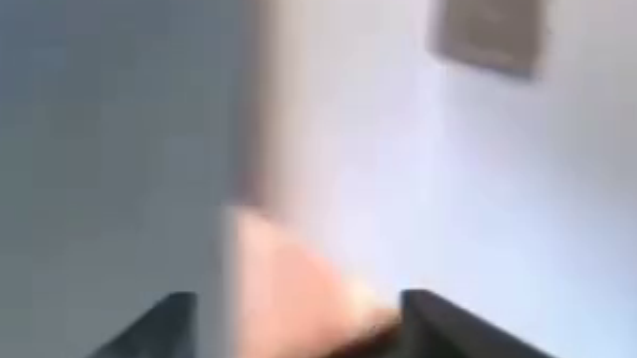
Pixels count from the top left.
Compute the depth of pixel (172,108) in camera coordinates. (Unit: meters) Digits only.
0.210
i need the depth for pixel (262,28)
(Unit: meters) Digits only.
0.222
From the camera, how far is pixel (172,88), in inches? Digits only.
8.2
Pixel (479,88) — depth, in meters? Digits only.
0.162
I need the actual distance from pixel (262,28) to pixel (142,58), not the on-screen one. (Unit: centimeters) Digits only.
4.2
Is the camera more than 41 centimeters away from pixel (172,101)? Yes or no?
no
